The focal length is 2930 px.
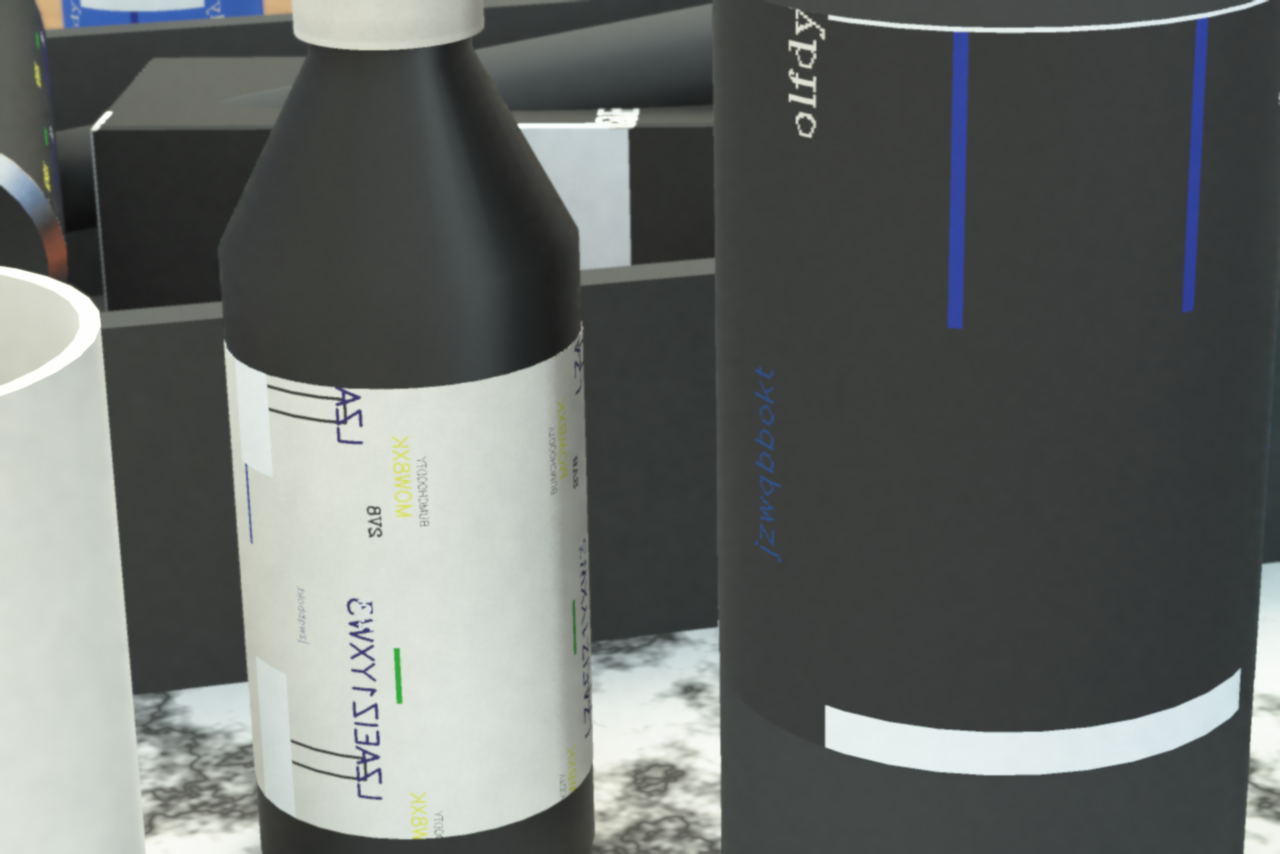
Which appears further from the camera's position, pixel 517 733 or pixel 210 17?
pixel 210 17

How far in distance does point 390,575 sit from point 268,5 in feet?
14.100

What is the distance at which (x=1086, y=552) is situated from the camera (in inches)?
17.04

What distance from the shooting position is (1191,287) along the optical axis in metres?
0.425

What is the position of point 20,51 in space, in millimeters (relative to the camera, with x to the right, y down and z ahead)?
(-141, -86, 668)

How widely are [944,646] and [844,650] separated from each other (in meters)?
0.016

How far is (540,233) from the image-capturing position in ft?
1.515

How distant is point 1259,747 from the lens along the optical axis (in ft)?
1.770

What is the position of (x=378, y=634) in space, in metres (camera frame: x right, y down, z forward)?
(-0.042, 0.033, 0.469)

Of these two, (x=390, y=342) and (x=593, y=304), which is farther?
(x=593, y=304)

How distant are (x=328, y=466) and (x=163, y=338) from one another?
97 mm

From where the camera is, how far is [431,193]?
451 mm

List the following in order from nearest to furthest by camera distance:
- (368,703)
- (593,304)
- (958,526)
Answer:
(958,526) < (368,703) < (593,304)

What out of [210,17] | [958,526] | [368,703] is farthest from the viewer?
[210,17]

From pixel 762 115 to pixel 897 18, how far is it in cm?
3.0

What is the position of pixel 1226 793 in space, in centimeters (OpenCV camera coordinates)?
(9.3, 5.8, 46.7)

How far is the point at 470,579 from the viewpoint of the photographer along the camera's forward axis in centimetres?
46.7

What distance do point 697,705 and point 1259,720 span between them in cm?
10.6

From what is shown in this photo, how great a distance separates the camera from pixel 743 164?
0.437 meters

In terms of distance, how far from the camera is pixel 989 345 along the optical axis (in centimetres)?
42.1

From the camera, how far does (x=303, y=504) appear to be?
0.465 meters

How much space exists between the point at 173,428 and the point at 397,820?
10.8cm

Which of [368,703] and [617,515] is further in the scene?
[617,515]
